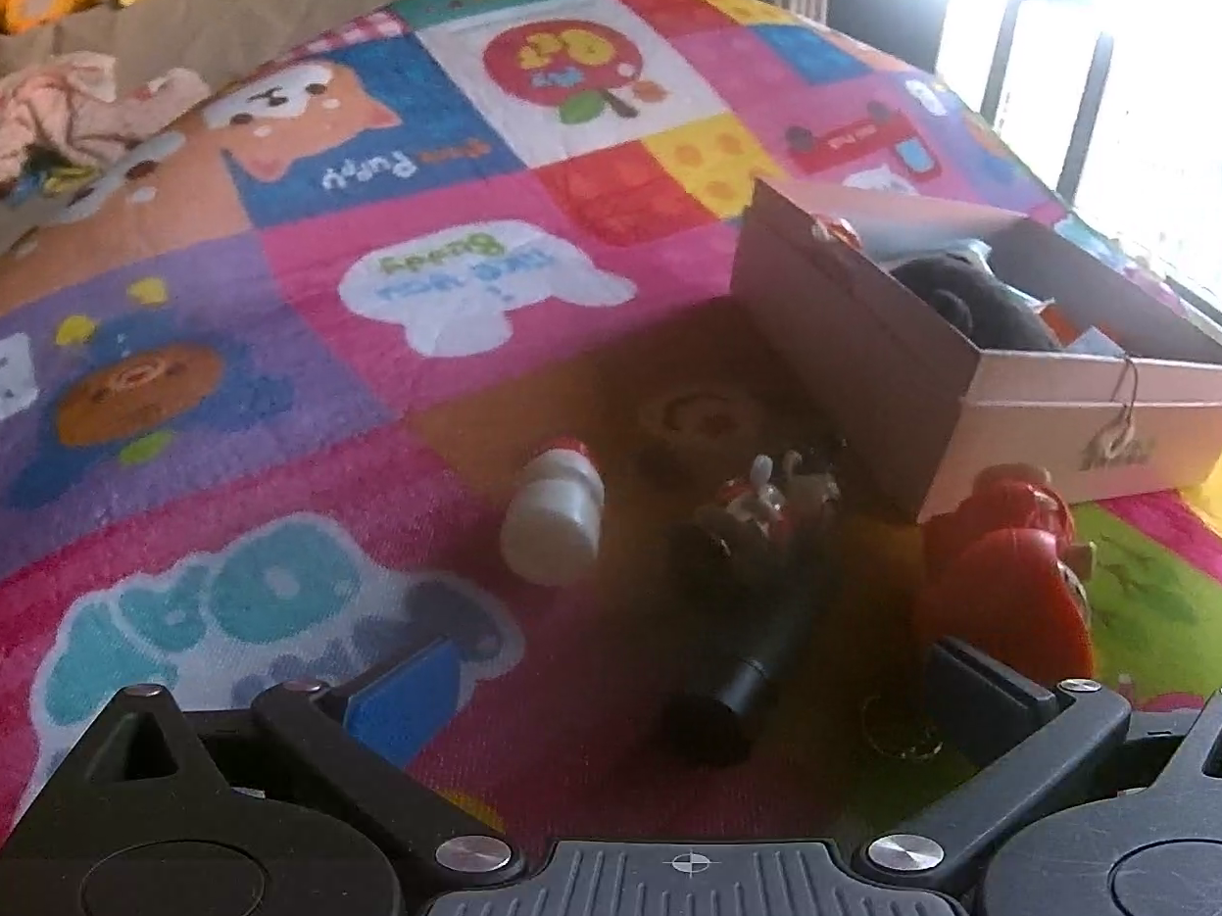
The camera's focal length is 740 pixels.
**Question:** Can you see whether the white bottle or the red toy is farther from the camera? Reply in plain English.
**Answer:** The white bottle, by depth.

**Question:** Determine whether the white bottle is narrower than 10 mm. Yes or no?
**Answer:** No

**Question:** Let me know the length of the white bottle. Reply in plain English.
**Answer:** About 41 mm, I think.

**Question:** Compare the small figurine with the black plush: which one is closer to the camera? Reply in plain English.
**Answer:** I'd say the small figurine.

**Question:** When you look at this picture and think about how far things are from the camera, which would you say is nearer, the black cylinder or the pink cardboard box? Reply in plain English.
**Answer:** The black cylinder sits closer.

